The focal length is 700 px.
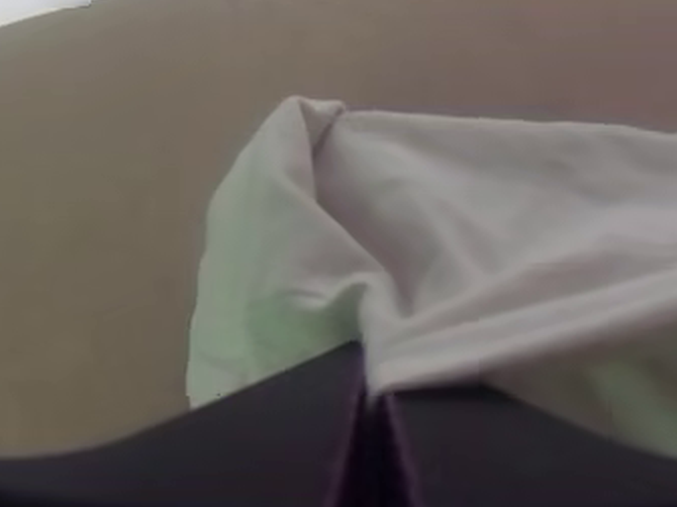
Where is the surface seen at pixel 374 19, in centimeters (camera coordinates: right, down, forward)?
(1.4, -9.1, 26.2)

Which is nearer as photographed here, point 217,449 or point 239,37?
point 217,449

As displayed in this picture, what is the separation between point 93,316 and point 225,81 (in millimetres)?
102

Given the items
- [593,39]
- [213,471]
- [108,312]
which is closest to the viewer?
[213,471]

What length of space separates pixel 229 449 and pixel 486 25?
228 millimetres

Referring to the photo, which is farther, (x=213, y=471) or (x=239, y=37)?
(x=239, y=37)

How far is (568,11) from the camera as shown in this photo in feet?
0.83

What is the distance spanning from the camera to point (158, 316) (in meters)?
0.19

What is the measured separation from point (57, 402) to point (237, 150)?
100 mm

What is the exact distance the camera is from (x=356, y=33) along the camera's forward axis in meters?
0.26

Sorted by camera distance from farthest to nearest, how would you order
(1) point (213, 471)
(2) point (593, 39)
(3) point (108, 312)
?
(2) point (593, 39), (3) point (108, 312), (1) point (213, 471)

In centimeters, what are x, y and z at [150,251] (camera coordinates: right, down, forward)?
(-5.7, 0.0, 20.6)

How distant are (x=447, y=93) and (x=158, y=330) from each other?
0.12m

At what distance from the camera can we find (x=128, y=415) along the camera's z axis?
0.578 ft

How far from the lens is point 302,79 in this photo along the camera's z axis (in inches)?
9.60

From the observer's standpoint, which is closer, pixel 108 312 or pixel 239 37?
pixel 108 312

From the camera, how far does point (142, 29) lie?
27.5cm

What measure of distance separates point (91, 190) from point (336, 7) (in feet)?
0.40

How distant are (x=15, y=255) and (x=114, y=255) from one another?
3.7 cm

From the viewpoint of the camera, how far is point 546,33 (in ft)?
0.81

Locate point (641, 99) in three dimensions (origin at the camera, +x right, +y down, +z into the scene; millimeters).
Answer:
(105, -52, 221)

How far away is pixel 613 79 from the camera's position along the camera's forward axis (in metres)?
0.23

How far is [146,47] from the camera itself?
0.875ft
